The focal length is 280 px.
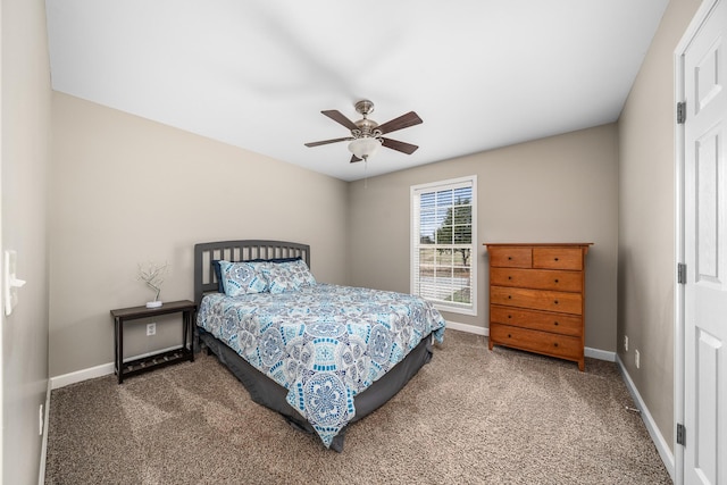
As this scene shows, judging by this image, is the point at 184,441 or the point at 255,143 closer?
the point at 184,441

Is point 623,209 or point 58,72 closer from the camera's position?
point 58,72

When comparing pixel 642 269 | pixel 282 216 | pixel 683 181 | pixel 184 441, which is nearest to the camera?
pixel 683 181

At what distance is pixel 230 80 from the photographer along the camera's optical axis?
7.38ft

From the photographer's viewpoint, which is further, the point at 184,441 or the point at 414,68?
the point at 414,68

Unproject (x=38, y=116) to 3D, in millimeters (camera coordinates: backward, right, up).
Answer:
(-1417, -1623, 629)

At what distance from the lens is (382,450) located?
1.70m

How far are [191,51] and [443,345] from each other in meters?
3.61

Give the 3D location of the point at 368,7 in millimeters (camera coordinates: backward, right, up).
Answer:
(-1579, 28, 1307)

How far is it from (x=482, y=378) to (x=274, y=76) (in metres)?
3.12

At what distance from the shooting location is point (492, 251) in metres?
3.29

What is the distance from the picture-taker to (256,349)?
2174 millimetres

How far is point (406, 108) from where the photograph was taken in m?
2.67

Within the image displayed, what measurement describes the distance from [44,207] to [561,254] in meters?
4.28

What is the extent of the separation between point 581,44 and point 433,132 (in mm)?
1476

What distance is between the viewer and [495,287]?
10.6 ft

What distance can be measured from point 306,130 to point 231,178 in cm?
121

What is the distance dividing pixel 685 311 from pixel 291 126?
10.8ft

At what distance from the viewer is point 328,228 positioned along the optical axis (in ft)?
16.3

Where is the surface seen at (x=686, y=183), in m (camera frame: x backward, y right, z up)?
(-1.39, 1.58, 0.29)

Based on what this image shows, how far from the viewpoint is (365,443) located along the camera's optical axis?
176 centimetres

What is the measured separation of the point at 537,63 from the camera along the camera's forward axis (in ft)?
6.66

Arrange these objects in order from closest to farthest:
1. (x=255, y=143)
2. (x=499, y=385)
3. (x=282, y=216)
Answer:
(x=499, y=385)
(x=255, y=143)
(x=282, y=216)
